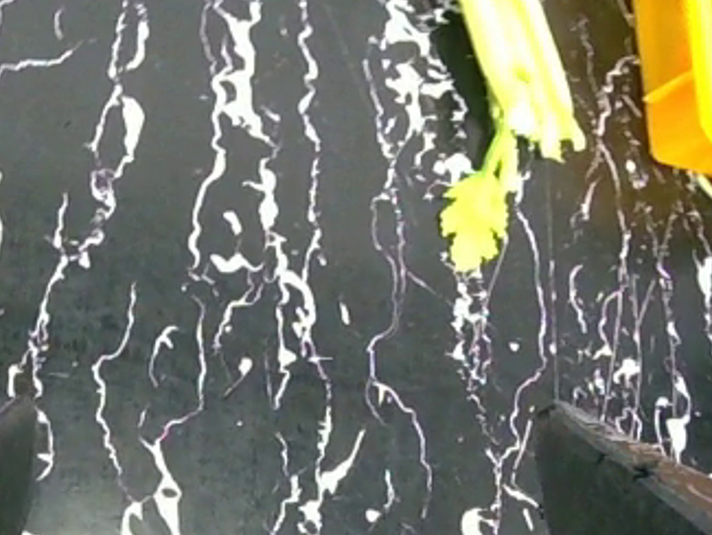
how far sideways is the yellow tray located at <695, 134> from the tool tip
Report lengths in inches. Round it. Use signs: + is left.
-9

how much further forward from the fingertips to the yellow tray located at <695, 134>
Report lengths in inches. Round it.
13

